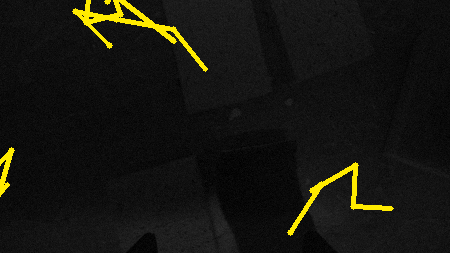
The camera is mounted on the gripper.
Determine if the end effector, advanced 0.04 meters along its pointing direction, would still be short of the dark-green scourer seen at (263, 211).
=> yes
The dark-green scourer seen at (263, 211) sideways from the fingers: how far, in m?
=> right by 0.028
